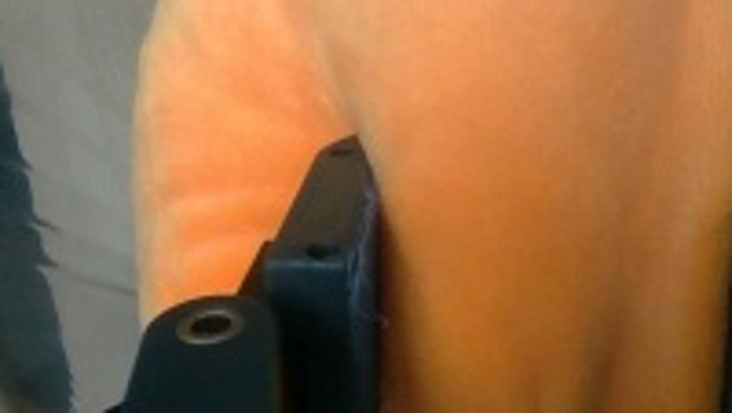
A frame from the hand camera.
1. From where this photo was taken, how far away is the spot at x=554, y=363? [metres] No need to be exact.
From the lens, the spot at x=554, y=363 is about 0.09 metres away.
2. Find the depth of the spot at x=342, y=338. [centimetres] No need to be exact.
From the lens, the spot at x=342, y=338 is about 8 centimetres away.
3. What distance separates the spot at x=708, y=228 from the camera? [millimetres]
The spot at x=708, y=228 is at a depth of 85 millimetres.
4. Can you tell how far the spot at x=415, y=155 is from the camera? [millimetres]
The spot at x=415, y=155 sits 88 millimetres from the camera.
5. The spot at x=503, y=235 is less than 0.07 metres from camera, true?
no
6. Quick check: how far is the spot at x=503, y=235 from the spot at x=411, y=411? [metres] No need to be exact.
distance from the spot at x=503, y=235 to the spot at x=411, y=411 is roughly 0.02 metres
